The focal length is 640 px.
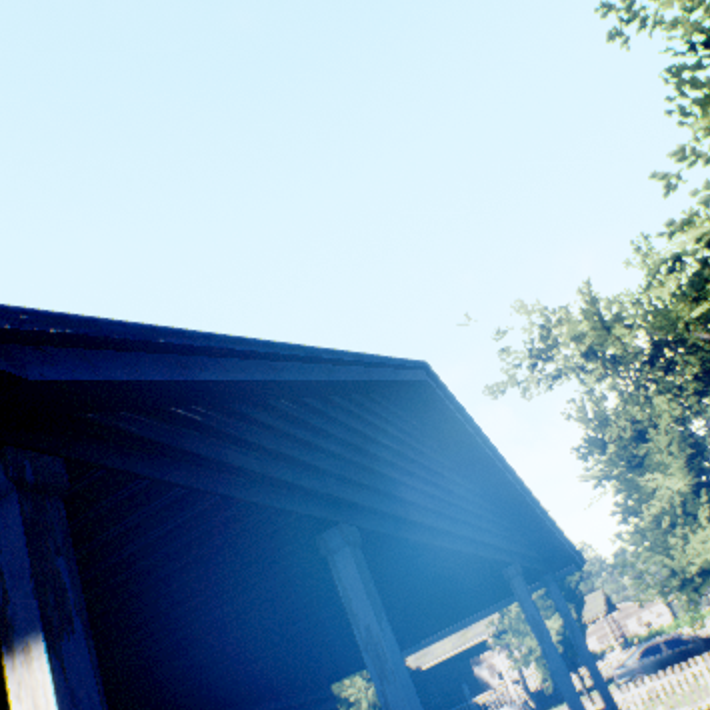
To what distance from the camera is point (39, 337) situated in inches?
89.5

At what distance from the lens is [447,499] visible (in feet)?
24.8

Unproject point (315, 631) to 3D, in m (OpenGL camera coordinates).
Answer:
(-0.48, -3.31, -7.39)

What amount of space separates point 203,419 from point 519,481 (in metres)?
6.51

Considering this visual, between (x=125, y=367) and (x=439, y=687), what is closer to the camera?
(x=125, y=367)

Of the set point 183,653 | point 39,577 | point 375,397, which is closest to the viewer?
point 39,577

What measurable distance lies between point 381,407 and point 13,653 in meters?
5.25

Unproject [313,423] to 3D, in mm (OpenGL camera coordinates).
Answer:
(-322, -589, -5359)

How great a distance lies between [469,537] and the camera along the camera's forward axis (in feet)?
24.4

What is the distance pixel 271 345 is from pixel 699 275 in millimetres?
3419

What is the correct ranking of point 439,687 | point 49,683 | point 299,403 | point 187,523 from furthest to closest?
1. point 439,687
2. point 299,403
3. point 187,523
4. point 49,683

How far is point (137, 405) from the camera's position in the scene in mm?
3413

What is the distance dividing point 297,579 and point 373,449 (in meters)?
1.48

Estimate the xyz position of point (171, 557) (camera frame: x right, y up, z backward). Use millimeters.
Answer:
(-1124, -1278, -4064)

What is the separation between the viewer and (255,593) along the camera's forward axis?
5.30 meters

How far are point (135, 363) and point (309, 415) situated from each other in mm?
2737

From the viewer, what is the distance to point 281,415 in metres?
4.93

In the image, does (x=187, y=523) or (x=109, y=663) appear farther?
(x=109, y=663)

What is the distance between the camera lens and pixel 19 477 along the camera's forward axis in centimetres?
260

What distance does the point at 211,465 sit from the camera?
3.74m

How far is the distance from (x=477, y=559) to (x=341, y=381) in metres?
3.78

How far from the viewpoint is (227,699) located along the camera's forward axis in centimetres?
895

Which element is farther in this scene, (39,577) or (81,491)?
(81,491)
